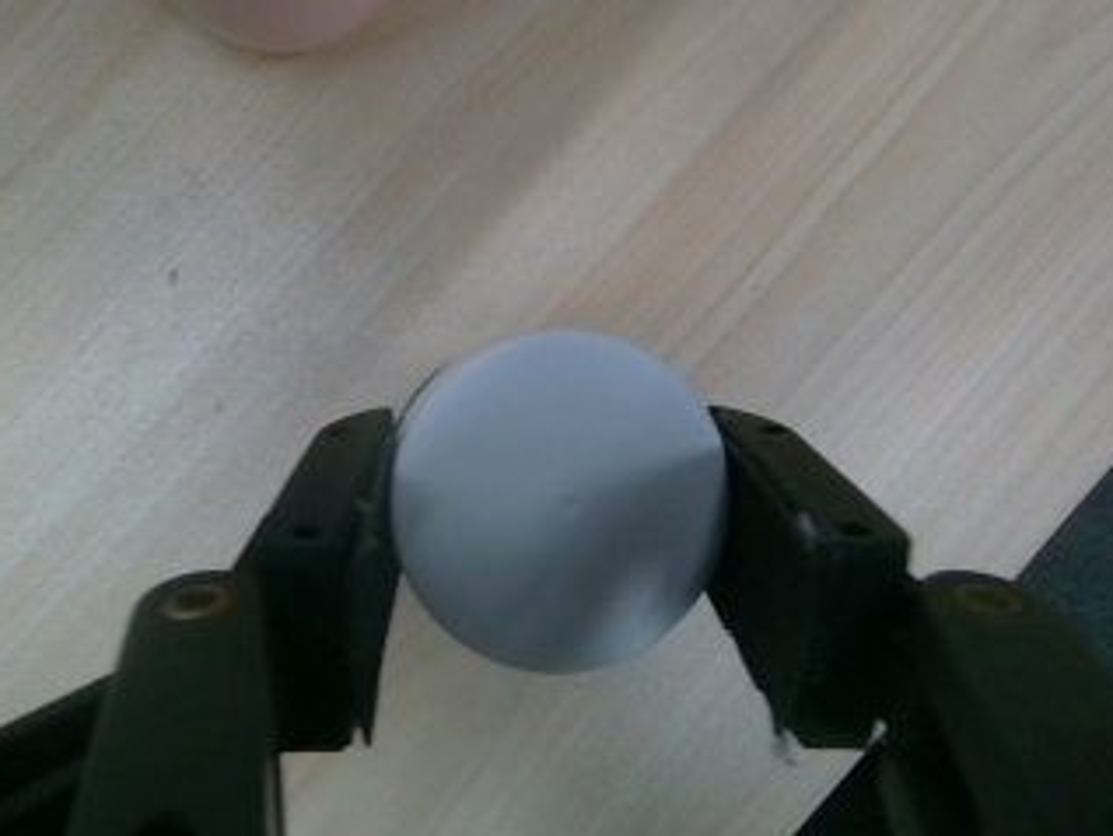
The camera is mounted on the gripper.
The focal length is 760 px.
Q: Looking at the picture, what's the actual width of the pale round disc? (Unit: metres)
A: Somewhere near 0.039 m.
